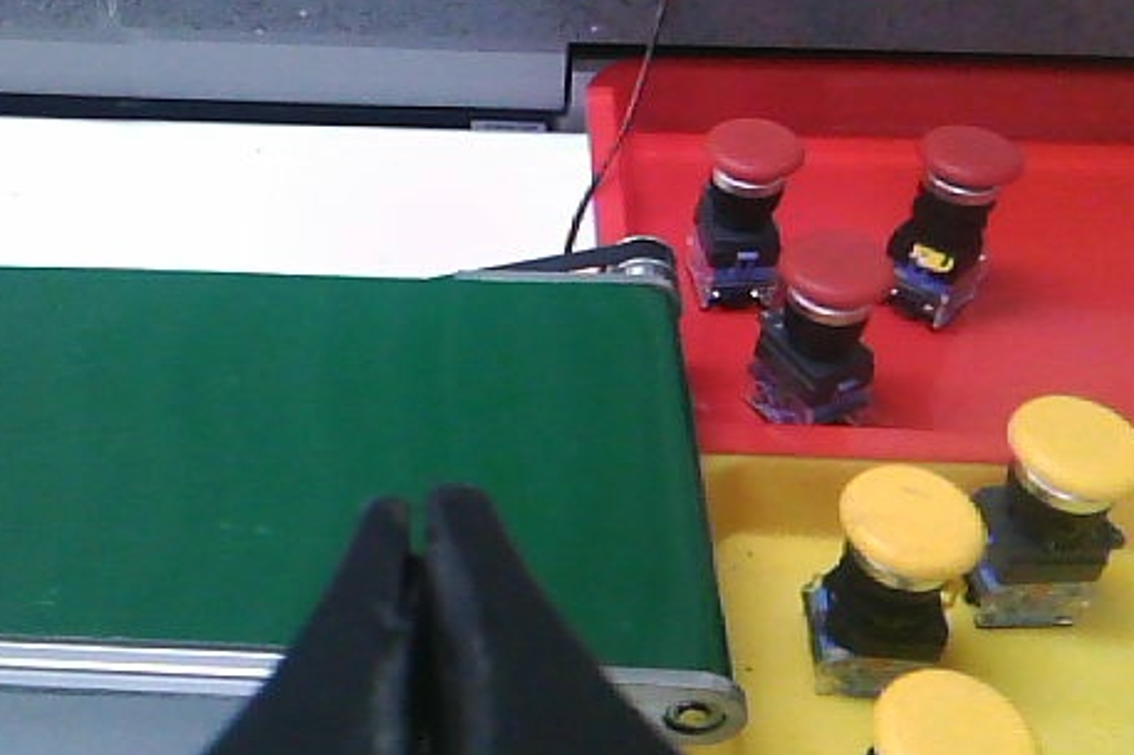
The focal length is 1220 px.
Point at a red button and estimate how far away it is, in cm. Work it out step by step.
Pixel: (751, 149)
Edges: (709, 152), (803, 152)
Size in the image = 803 - 709 = 94 px
Real size ≈ 3.5 cm
Depth = focal length * real size / size in the image = 1220 * 3.5 / 94 = 45.4 cm
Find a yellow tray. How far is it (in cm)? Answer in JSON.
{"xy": [1115, 686], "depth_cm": 38.0}
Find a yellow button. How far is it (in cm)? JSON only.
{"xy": [954, 748], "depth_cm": 28.7}
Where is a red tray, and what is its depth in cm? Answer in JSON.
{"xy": [1093, 308], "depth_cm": 50.7}
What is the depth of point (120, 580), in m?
0.335
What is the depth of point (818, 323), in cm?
41.9
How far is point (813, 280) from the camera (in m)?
0.412
